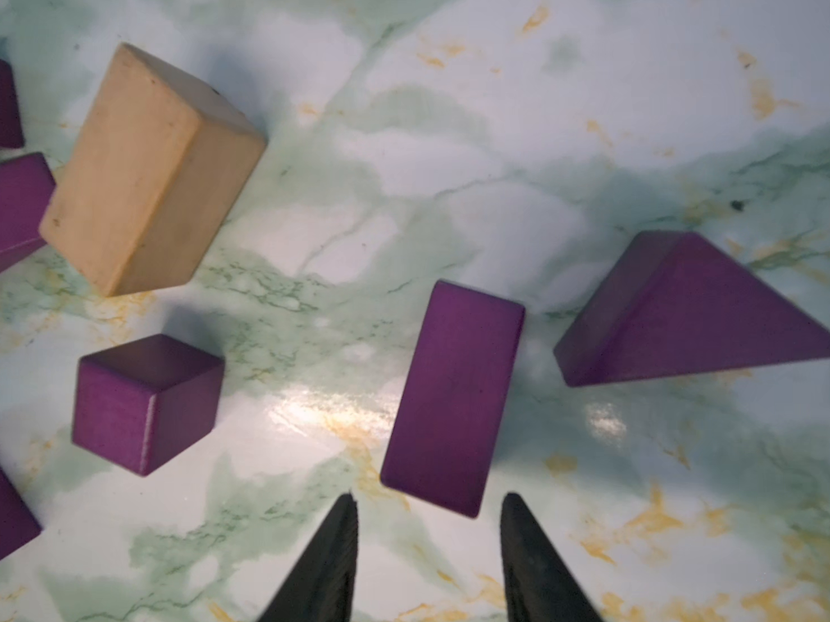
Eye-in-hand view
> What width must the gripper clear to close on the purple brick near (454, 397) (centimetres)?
3.0cm.
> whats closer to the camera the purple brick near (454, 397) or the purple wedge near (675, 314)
The purple wedge.
